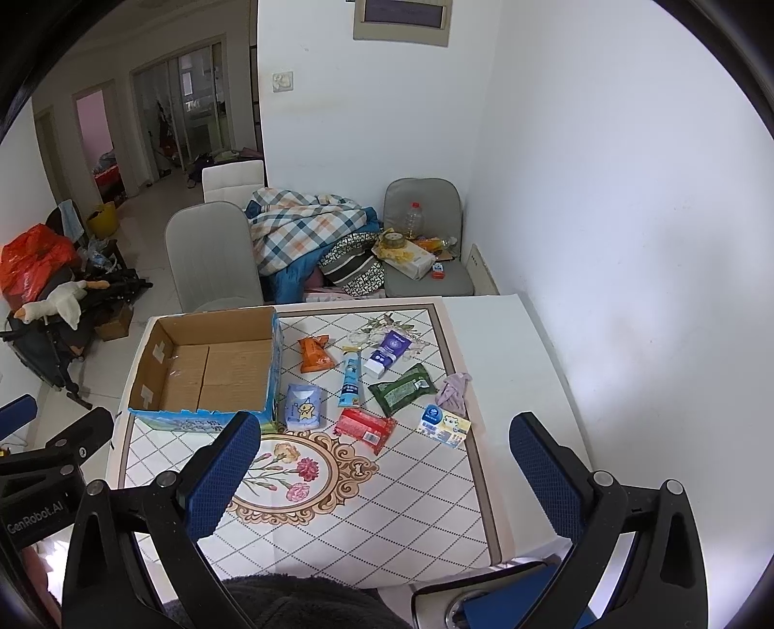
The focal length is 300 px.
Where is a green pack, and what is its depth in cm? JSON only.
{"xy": [403, 390], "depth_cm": 61.5}
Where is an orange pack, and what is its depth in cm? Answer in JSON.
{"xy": [316, 354], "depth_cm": 64.8}
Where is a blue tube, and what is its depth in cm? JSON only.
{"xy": [349, 376], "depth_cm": 63.4}
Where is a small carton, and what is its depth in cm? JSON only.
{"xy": [444, 425], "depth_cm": 53.5}
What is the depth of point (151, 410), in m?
0.51
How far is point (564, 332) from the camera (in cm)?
70.6
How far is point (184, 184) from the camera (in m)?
3.10
